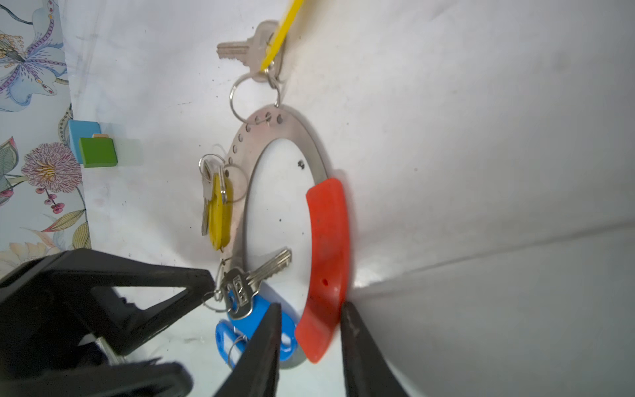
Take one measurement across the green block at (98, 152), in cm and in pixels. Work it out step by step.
True size ≈ 3.3 cm
Edge pixels: (97, 137), (99, 166)
Size in the image = √((99 - 97)² + (166 - 137)²) = 29 px
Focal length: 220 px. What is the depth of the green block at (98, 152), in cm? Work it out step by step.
Distance = focal length · true size / size in the image = 220 · 3.3 / 29 = 25.0 cm
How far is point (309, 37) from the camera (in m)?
0.093
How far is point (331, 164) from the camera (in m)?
0.094
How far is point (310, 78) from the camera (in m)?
0.095
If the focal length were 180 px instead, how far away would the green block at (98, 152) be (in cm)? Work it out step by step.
Distance = focal length · true size / size in the image = 180 · 3.3 / 29 = 20.5 cm
